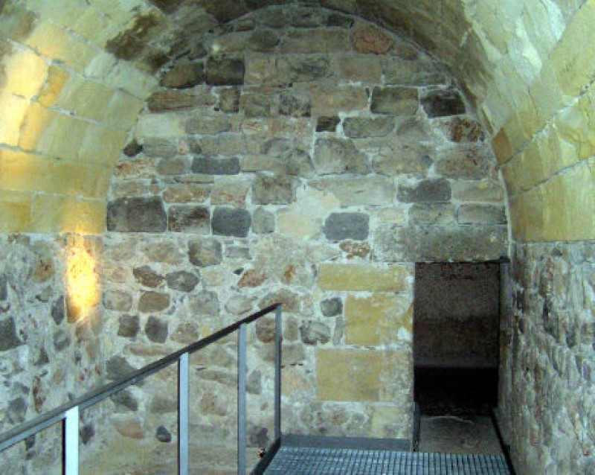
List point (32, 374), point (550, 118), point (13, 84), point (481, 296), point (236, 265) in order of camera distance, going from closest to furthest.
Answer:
point (550, 118) < point (13, 84) < point (32, 374) < point (236, 265) < point (481, 296)

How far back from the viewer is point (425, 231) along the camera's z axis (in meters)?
3.68

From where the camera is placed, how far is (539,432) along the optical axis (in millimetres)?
2650

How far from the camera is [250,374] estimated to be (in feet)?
12.5

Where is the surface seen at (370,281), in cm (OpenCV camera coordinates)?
(43, 26, 371)

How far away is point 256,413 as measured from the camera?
3799 millimetres

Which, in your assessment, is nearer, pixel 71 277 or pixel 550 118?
pixel 550 118

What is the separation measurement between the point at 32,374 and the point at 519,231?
2.62 meters

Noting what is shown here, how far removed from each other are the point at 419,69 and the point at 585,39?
216 cm

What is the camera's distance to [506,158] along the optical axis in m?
3.22

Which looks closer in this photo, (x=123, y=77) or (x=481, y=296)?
(x=123, y=77)

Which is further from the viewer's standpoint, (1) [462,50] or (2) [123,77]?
(2) [123,77]

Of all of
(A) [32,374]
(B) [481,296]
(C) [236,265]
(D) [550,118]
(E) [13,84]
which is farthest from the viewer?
(B) [481,296]

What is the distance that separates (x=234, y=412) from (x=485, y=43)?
2.51 metres

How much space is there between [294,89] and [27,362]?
6.98 ft

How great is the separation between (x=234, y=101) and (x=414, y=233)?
135cm

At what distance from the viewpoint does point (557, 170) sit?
2.20 meters

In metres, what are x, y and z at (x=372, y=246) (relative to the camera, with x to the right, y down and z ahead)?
(0.45, 0.06, 3.71)

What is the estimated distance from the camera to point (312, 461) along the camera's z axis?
3.42 metres

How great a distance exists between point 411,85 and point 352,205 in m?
0.78

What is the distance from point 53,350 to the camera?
134 inches

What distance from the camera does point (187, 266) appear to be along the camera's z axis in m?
3.86

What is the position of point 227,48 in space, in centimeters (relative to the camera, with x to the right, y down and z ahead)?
(-43, -116, 385)
